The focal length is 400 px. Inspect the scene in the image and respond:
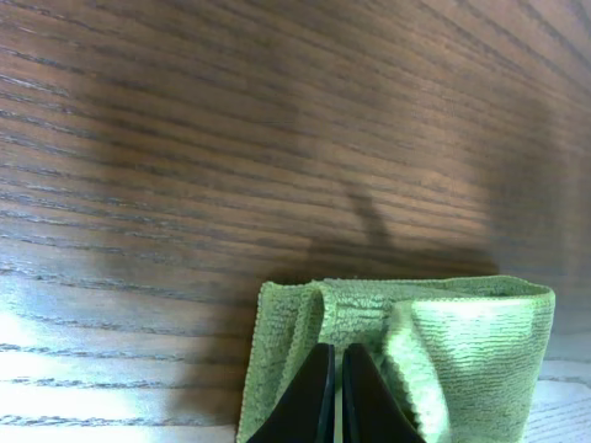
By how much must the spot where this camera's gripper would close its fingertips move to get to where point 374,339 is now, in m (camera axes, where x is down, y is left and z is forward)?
(0.007, -0.019, 0.043)

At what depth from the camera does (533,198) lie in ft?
0.669

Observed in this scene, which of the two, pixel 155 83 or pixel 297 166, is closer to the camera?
pixel 155 83

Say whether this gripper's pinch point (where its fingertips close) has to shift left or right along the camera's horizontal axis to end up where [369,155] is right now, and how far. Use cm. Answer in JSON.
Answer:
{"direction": "right", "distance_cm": 2.1}

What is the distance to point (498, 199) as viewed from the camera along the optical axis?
19.3cm

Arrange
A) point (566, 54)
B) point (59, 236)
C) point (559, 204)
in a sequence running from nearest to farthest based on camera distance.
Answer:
point (59, 236) < point (566, 54) < point (559, 204)

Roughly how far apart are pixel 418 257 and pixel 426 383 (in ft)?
0.179

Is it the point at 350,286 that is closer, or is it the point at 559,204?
the point at 350,286

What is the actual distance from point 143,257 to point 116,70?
5.6cm

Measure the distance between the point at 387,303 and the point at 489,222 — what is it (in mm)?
90

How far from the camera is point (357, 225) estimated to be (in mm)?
162

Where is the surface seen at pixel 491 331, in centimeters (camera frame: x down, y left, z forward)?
(4.6, -8.2, 16.0)

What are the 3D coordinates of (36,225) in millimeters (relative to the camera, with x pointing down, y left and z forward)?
(1, 72, 119)

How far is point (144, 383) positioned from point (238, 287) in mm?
44

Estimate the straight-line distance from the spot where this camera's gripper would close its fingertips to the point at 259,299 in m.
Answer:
0.058

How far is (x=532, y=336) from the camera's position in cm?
17.0

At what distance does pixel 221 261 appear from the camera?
142 millimetres

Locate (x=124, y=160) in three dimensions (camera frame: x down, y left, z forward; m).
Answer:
(-0.018, 0.050, 0.124)

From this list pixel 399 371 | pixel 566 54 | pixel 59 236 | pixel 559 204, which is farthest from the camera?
pixel 559 204

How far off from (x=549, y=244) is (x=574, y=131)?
65 mm

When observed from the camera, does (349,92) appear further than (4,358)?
Yes

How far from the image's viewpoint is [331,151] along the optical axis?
15.1 centimetres

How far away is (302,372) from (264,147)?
0.085 metres

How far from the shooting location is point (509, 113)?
0.184m

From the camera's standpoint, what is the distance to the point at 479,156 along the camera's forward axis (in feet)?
0.597

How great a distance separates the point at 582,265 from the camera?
0.238 metres

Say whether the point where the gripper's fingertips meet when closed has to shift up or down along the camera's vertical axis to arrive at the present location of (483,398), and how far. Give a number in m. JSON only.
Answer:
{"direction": "down", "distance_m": 0.045}
